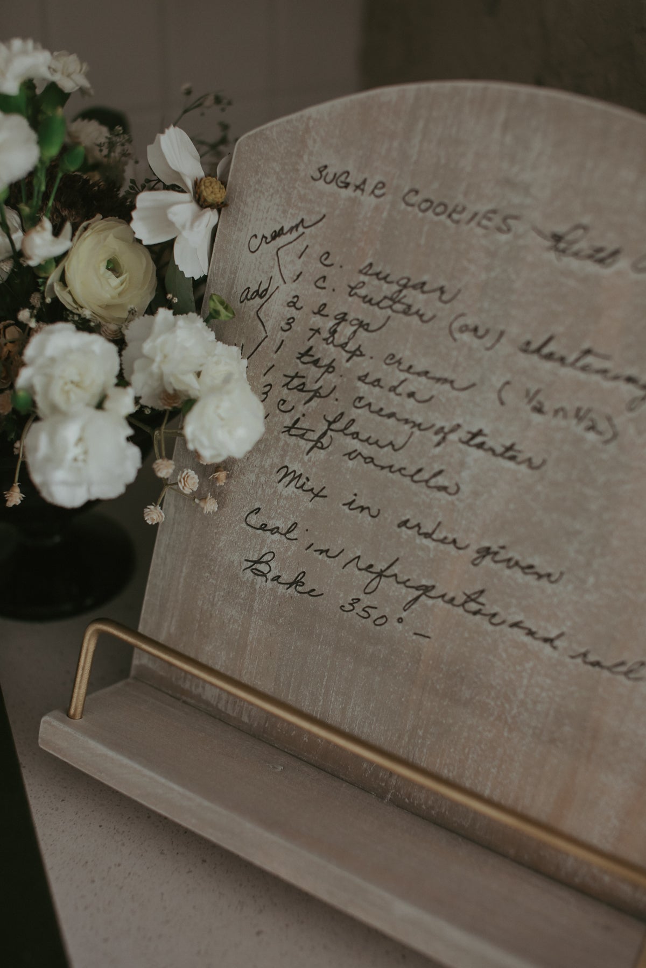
Of the white carnation @ column 82, row 457 and the green leaf @ column 179, row 289, the one farther from the camera is the green leaf.
Between the spot at pixel column 643, row 556 and the green stem @ column 22, row 445, the greater distance from the camera belongs to the green stem @ column 22, row 445.
Checking the white cosmos flower @ column 179, row 205 against the spot at pixel column 623, row 182, the farther from the camera turns out to be the white cosmos flower @ column 179, row 205.
